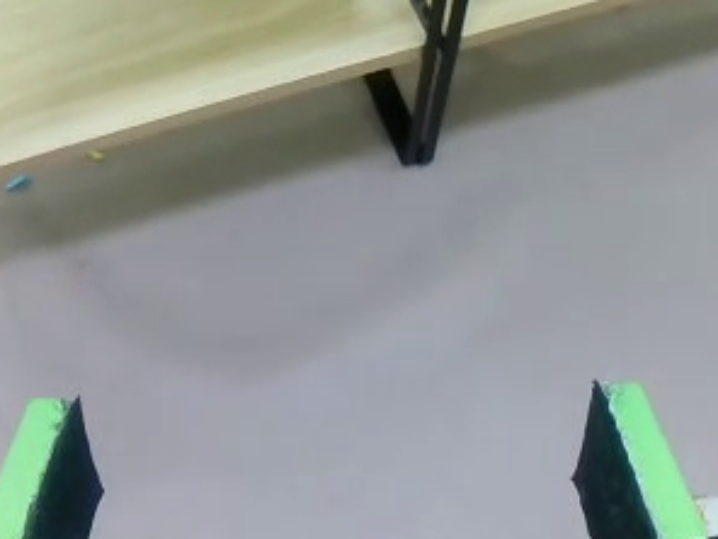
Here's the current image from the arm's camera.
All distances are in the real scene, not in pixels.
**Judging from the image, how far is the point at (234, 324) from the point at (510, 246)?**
about 21.4 cm

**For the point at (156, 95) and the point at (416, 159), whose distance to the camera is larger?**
the point at (416, 159)

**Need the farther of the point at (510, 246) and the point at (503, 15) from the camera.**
the point at (510, 246)

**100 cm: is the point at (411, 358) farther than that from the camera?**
no

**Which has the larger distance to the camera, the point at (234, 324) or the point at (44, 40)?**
the point at (234, 324)

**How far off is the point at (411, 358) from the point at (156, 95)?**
about 25.8 cm

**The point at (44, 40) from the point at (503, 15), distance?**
about 29.5 cm

